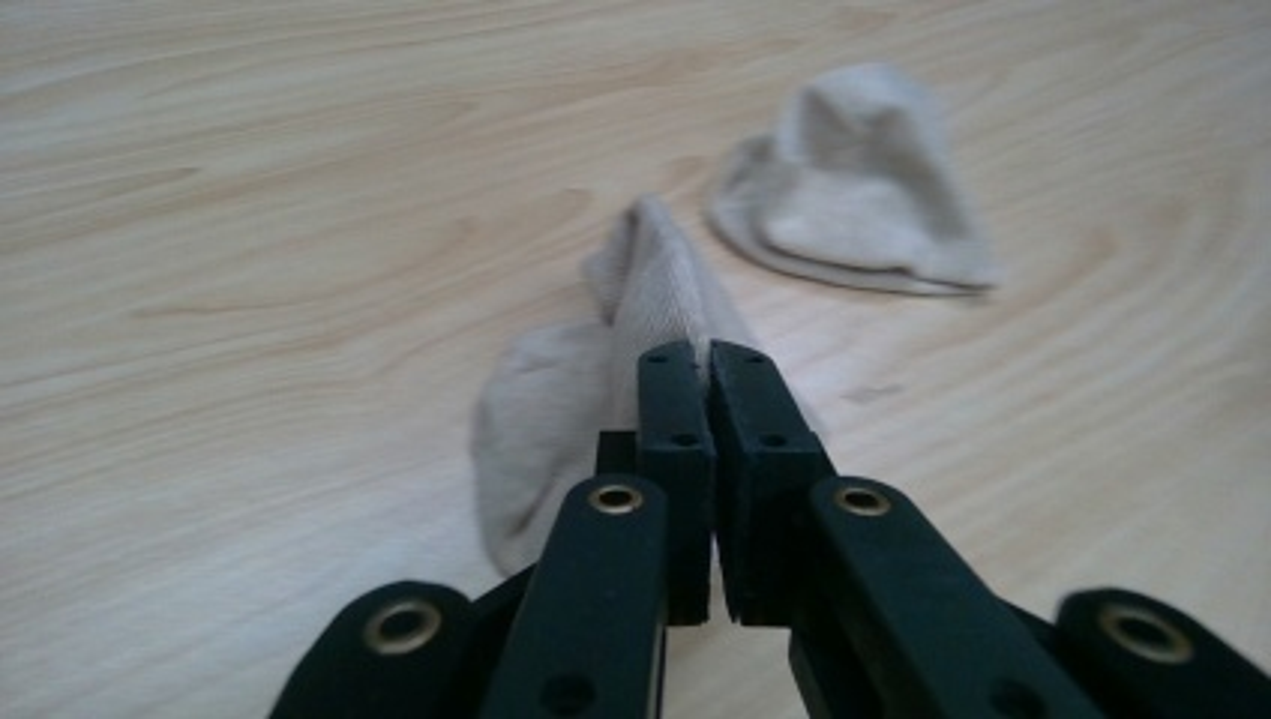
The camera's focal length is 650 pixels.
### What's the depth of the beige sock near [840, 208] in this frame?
22.1 centimeters

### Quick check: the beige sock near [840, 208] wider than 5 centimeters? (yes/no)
yes

